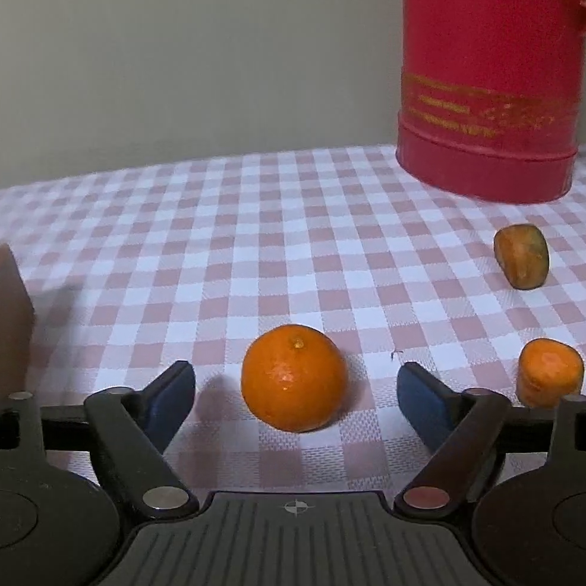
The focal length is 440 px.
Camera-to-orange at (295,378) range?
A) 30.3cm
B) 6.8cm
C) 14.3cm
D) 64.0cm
C
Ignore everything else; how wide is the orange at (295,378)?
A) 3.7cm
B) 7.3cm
A
